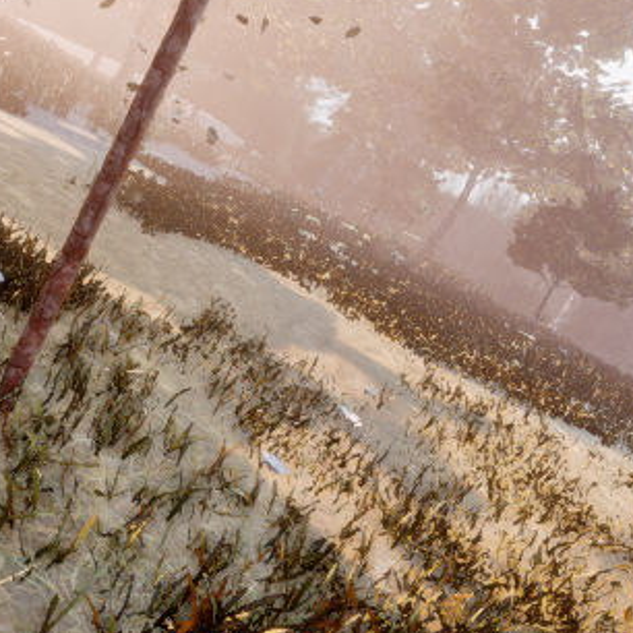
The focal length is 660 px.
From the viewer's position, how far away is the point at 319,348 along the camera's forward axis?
1228 centimetres

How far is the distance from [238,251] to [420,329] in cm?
456

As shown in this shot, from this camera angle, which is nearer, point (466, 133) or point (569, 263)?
point (569, 263)

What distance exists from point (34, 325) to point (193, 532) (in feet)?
5.54

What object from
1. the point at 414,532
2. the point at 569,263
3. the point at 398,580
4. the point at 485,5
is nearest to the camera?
the point at 398,580

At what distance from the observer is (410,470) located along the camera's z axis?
31.6 feet

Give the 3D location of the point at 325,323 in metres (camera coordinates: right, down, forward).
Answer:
(0.10, 0.06, 13.74)

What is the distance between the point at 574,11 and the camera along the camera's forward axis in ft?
155

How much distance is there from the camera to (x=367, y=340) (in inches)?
559

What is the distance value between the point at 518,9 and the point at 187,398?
52.4 metres

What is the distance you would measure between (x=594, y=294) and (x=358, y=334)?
99.1 ft

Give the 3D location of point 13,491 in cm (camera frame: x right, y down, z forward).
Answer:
(-175, 100, 378)

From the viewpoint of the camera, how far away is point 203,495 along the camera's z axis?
502cm

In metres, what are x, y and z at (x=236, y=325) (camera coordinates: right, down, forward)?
(-1.32, 0.10, 10.70)

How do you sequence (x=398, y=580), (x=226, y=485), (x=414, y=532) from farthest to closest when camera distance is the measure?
(x=414, y=532), (x=398, y=580), (x=226, y=485)

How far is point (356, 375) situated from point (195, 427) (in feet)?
20.6

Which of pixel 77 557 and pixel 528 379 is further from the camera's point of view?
pixel 528 379

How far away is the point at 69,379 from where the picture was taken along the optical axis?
479 centimetres

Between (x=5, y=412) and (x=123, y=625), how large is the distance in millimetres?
1359

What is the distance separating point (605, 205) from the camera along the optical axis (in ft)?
137

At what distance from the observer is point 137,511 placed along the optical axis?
4.33 metres

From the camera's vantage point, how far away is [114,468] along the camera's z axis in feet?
15.1
